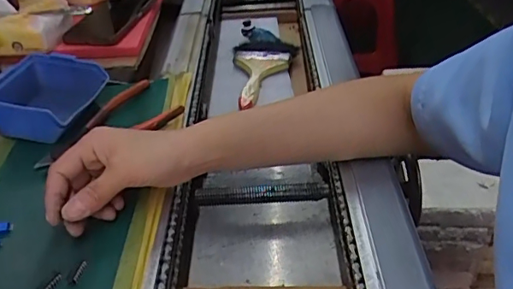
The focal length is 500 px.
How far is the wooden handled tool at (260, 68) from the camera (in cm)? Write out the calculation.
Edge pixels: (251, 41), (251, 108)
Actual size across the view: about 10.6 cm
Size in the image = 108 - 41 = 67 px
Distance from the camera = focal length * actual size / size in the image = 500 * 10.6 / 67 = 79.1 cm
